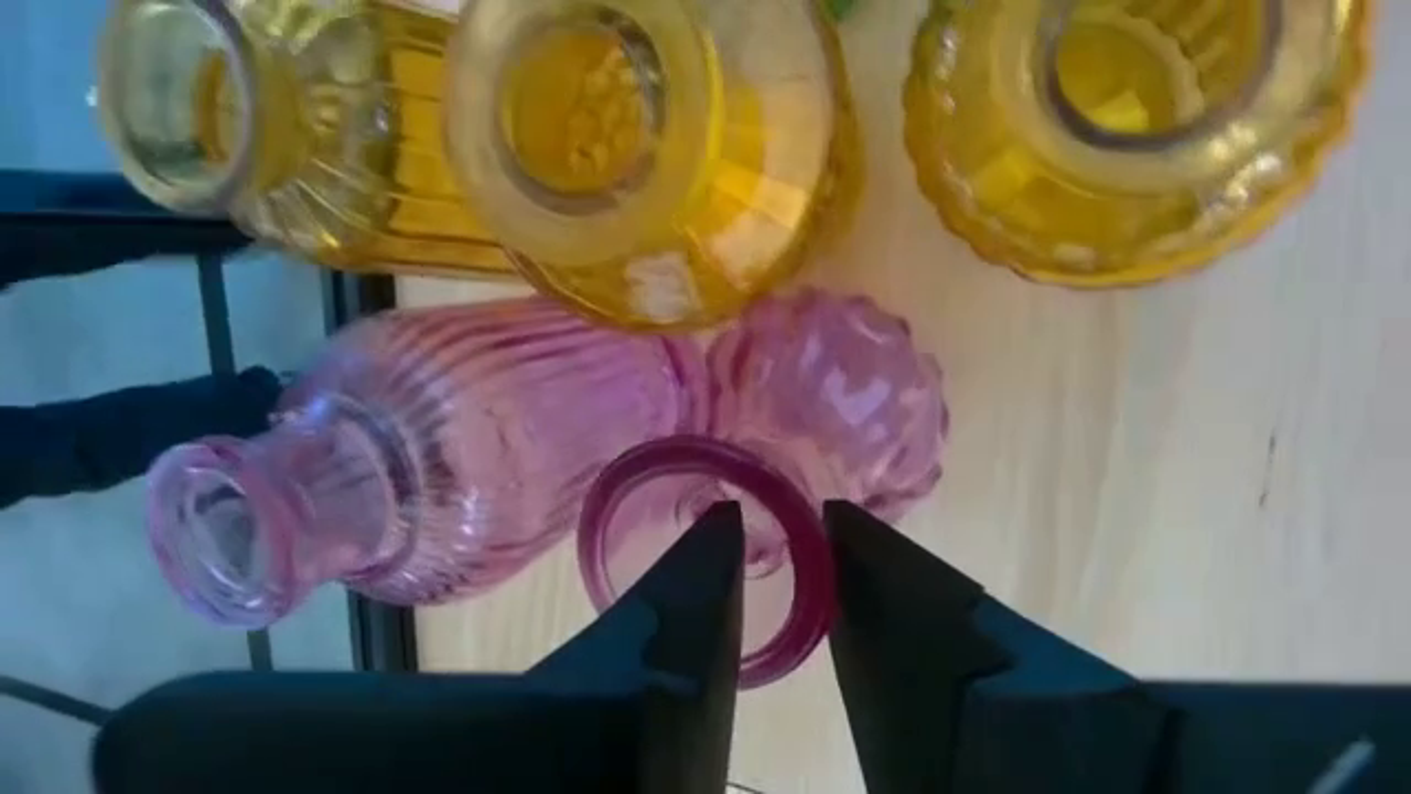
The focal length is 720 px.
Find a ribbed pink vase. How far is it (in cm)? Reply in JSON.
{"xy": [464, 409], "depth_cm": 13.2}
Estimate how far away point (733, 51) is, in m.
0.110
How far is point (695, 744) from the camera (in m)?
0.049
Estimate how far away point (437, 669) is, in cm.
32.3
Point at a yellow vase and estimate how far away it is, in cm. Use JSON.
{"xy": [1129, 122], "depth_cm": 8.7}
